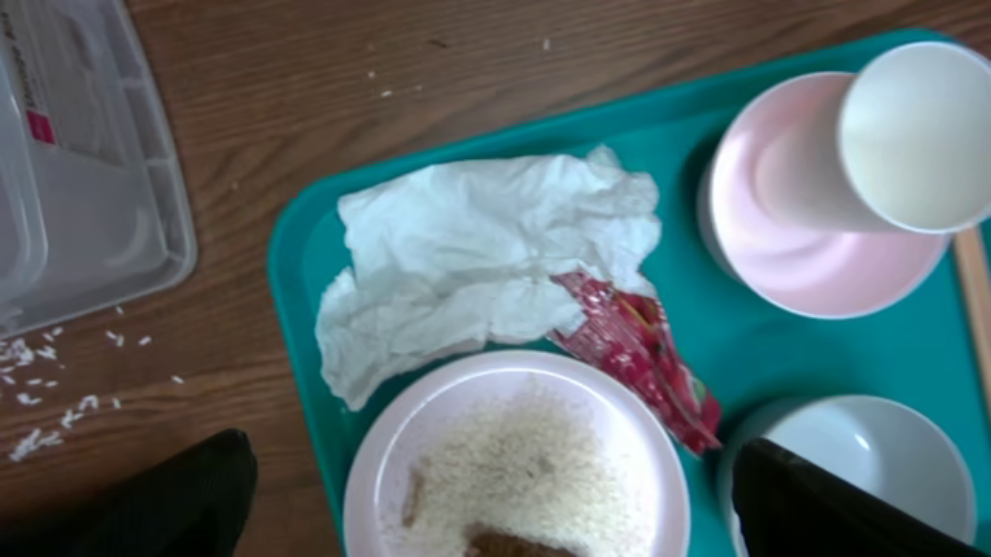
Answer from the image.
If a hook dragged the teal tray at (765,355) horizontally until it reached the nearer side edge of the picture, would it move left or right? Right
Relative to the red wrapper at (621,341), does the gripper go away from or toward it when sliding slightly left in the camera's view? Away from
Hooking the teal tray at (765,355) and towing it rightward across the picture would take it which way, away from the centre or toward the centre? Away from the centre
